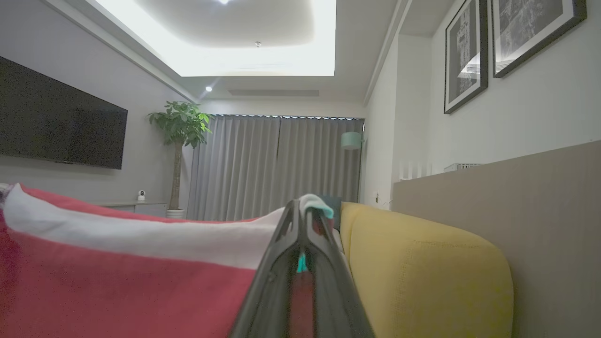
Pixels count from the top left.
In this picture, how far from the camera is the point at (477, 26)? 1.21 m
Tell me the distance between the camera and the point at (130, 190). 2.97 m
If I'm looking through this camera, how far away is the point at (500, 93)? 1.07 m
